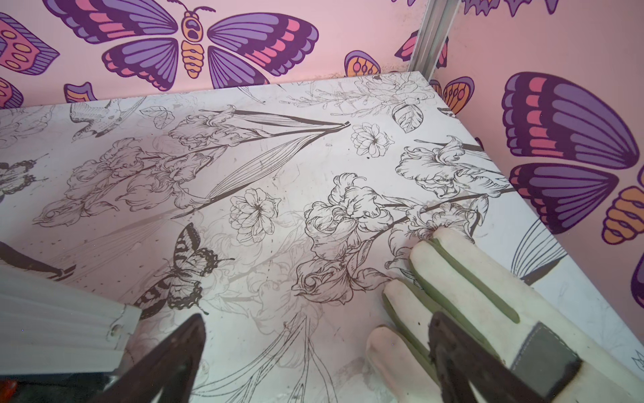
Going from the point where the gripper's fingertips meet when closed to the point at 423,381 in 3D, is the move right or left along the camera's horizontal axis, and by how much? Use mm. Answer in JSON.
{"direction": "right", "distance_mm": 72}

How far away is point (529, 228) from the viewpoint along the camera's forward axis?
0.753ft

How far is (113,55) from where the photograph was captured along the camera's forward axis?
1.163 ft

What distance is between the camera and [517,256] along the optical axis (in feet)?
0.701

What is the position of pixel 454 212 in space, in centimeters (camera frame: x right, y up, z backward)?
(14.8, -1.4, -24.2)

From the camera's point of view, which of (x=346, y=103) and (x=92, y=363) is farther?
(x=346, y=103)

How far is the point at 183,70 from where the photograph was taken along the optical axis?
385mm

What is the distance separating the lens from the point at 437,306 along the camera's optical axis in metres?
0.178

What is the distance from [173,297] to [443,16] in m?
0.522

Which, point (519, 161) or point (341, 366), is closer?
point (341, 366)

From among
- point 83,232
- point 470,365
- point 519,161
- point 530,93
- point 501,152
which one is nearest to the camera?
point 470,365

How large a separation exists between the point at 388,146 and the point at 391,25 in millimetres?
237

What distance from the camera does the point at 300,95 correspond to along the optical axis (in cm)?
37.1

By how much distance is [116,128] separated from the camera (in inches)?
12.76

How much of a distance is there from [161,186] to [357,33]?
37.8cm

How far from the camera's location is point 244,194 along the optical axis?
25.6 cm

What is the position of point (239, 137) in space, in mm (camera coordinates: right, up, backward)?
(-106, 77, -312)

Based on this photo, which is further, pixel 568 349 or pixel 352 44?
pixel 352 44

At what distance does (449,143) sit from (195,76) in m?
0.423

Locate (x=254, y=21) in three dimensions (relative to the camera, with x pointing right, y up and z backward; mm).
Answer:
(-97, 257, -354)

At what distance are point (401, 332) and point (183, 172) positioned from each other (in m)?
0.279

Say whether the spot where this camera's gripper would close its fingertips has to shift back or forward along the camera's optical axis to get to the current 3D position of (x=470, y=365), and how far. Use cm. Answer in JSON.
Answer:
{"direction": "back", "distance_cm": 2.4}

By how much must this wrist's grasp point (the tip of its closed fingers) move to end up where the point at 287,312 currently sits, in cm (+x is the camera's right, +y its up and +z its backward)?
(-2.4, -3.7, -9.1)

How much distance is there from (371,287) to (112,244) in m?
0.250

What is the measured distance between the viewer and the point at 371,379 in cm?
16.1

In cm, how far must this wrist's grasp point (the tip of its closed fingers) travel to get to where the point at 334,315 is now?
9.9

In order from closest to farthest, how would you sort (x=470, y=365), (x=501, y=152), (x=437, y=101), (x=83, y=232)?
1. (x=470, y=365)
2. (x=83, y=232)
3. (x=501, y=152)
4. (x=437, y=101)
